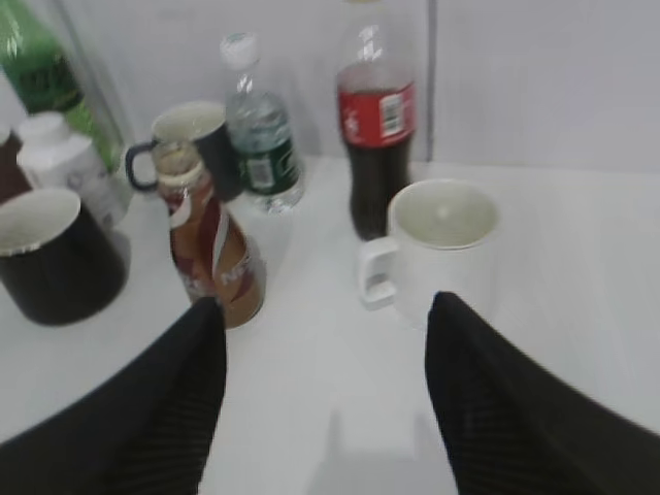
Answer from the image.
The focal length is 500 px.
To move the cup farther from the middle of the picture, which way would it have to go, left or right? -> right
If you stood in front of the camera looking at it, would the cup be on your right? -> no
